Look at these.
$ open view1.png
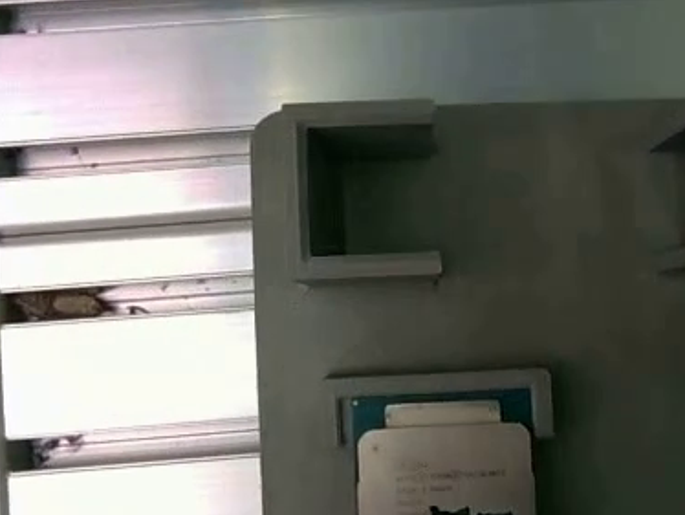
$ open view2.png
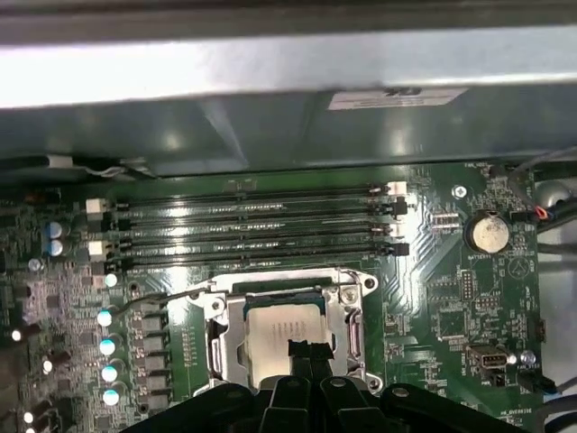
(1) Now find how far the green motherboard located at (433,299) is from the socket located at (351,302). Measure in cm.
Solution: About 4.8 cm.
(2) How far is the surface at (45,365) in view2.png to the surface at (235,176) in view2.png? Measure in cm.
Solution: That's roughly 13.8 cm.
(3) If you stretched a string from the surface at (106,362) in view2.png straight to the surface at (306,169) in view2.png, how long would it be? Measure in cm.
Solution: Just about 15.1 cm.
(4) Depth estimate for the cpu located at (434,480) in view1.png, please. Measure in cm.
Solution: 17.5 cm, roughly.
